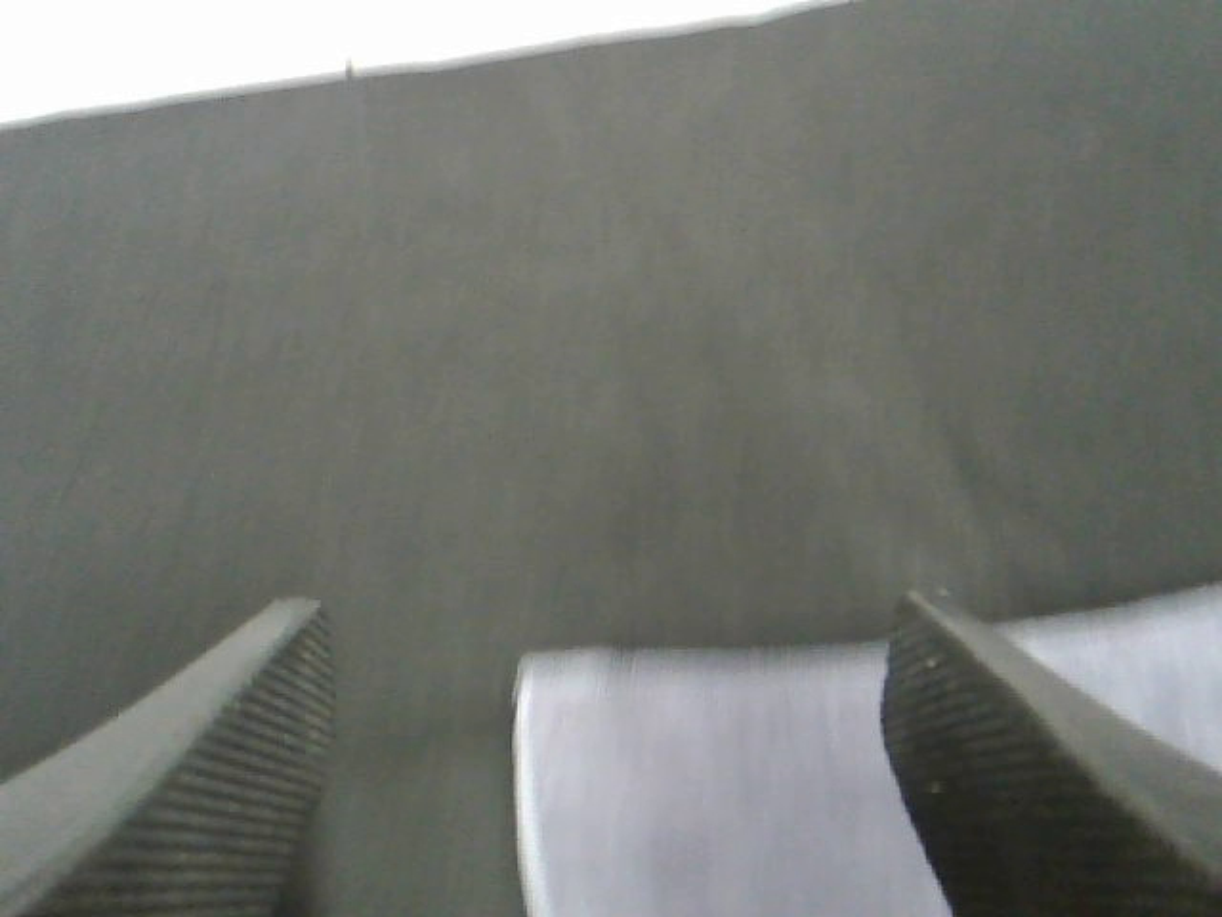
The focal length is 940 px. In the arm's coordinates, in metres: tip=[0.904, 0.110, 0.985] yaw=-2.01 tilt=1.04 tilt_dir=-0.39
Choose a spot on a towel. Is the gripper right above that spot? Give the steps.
Towel: pixel (709, 784)
Spot straight below the gripper: below the image
Gap right in the image ≈ 0.022 m
Gap up in the image ≈ 0.064 m
Image right, in the arm's axes = (cos(yaw), sin(yaw)) = (cos(-2.01), sin(-2.01)) = (-0.425, -0.905)
Image up, in the arm's axes = (-sin(yaw), cos(yaw)) = (0.905, -0.425)
Move = gap right × image right + gap up × image up = 0.022 × (-0.425, -0.905) + 0.064 × (0.905, -0.425) = (0.049, -0.047) m
New position = tip + move = (0.904, 0.110) + (0.049, -0.047) = (0.953, 0.063) m
Length of the move = √(0.049² + (-0.047)²) = 0.068 m
Lined up (within 0.02 m)? 0.068 ≥ 0.02, so no
